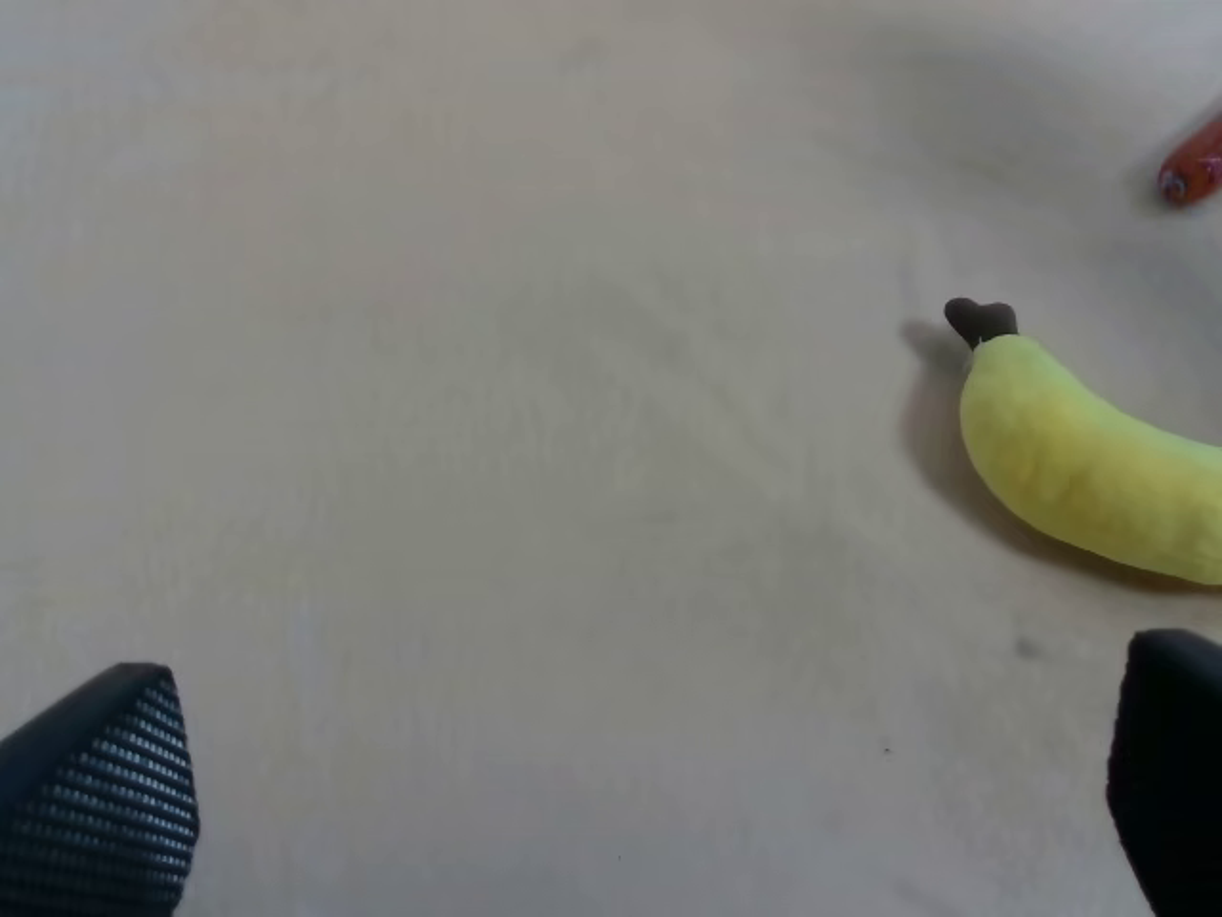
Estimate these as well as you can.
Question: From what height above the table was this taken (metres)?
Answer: About 0.357 m

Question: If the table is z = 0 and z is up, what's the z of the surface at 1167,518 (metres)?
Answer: About 0.039 m

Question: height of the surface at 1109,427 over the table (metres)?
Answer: About 0.045 m

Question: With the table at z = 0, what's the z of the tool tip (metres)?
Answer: About 0.243 m

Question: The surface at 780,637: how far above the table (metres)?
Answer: About 0.000 m

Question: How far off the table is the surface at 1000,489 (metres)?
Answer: About 0.015 m

